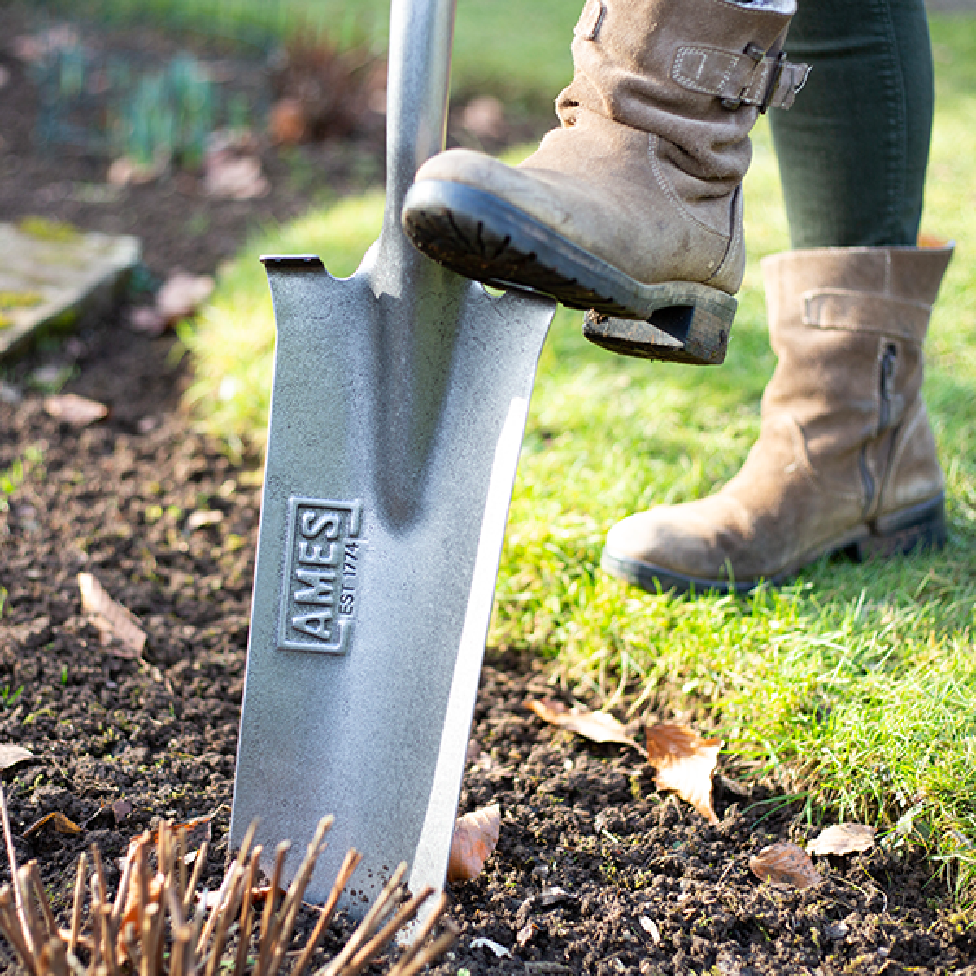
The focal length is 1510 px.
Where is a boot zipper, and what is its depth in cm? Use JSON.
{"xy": [882, 420], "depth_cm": 111.5}
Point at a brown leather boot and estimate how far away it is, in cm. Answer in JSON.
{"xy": [815, 433], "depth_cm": 111.4}
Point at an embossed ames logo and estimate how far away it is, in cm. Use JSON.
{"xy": [321, 575], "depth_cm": 88.8}
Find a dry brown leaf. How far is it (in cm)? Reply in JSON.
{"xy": [583, 721], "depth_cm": 101.7}
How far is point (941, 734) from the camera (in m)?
0.919
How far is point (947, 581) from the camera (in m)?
1.107
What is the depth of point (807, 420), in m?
1.115
